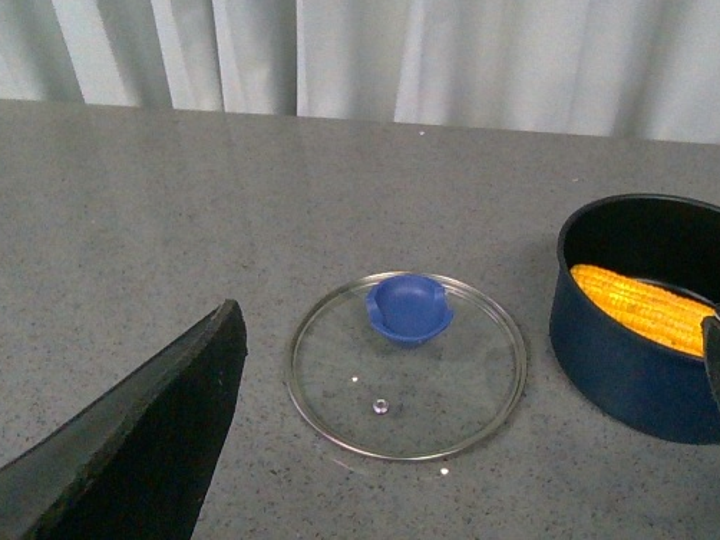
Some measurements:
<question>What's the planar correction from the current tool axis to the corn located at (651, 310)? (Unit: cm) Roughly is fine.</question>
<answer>15 centimeters to the right, 19 centimeters down.</answer>
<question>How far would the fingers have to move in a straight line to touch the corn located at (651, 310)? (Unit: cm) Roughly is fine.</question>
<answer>About 33 centimeters.</answer>
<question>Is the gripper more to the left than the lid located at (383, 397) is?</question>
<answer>Nope.</answer>
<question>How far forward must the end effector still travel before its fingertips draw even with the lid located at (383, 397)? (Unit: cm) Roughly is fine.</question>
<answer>About 19 centimeters.</answer>
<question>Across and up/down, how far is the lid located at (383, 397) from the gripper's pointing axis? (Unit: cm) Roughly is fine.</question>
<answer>3 centimeters to the left, 23 centimeters down.</answer>
